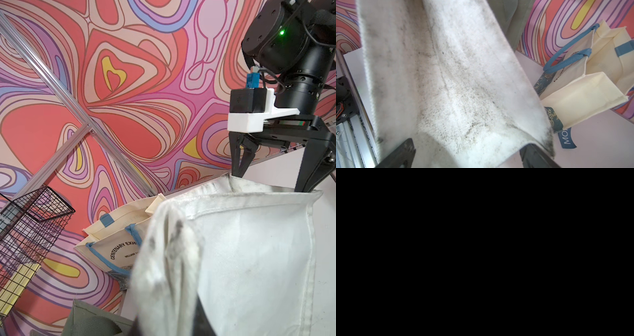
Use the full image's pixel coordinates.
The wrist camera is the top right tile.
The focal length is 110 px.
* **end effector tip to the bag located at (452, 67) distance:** 74 millimetres
